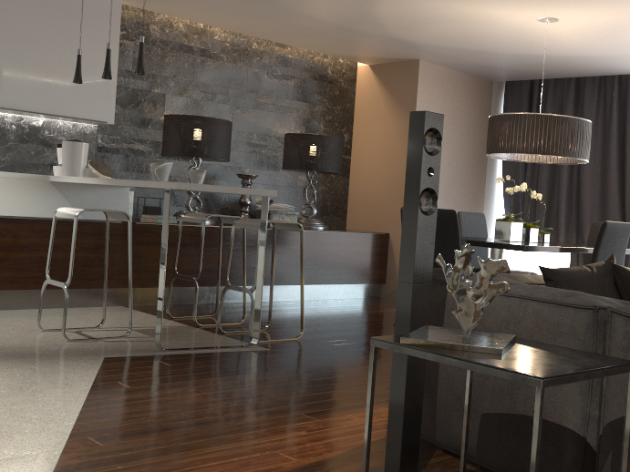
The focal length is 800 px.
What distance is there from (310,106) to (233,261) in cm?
216

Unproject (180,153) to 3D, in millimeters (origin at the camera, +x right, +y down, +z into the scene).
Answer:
(-1144, -712, 7124)

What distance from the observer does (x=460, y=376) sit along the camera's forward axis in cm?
290

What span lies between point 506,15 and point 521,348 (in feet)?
14.5

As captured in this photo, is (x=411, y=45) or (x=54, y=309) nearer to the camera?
(x=54, y=309)

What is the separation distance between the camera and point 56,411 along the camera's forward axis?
3481 millimetres

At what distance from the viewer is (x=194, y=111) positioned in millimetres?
7732

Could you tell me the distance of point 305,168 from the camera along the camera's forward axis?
7929mm

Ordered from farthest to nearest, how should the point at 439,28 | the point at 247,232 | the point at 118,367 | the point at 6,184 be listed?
the point at 247,232 > the point at 439,28 > the point at 6,184 > the point at 118,367

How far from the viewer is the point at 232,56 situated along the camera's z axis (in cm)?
794

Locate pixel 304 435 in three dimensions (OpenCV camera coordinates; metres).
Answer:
(-0.04, 0.80, 3.27)

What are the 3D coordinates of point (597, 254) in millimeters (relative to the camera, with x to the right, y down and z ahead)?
(1845, 123, 5068)

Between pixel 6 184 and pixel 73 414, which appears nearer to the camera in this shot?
pixel 73 414

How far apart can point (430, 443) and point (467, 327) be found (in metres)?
1.10

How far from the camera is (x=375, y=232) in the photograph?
8304mm

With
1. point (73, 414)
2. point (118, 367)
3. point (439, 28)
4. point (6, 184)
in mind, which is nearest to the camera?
point (73, 414)

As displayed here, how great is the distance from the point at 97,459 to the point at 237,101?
553 centimetres

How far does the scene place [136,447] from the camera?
3.03m

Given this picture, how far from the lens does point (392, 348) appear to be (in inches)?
87.7

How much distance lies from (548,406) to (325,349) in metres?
2.78

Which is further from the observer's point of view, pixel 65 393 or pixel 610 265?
pixel 65 393

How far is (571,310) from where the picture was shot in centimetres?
252

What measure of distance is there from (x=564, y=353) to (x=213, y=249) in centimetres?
520
